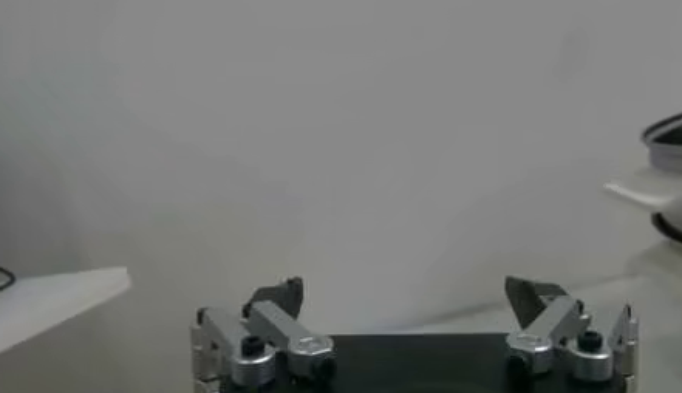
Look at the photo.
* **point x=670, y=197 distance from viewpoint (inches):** 12.3
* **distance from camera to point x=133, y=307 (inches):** 28.7
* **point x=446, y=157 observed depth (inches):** 25.6
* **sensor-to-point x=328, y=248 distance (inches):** 27.0
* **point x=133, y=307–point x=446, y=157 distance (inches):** 18.6
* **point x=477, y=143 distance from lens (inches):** 25.3
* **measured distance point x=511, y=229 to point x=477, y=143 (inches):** 4.9
